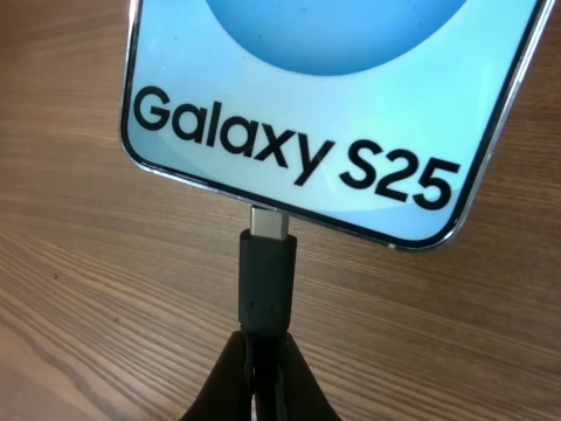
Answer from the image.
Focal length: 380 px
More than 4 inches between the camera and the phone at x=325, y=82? no
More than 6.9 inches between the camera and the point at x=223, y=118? no
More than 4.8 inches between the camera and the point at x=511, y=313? yes
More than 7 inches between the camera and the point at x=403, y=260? yes
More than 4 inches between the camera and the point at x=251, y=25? no
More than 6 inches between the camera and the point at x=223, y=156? no
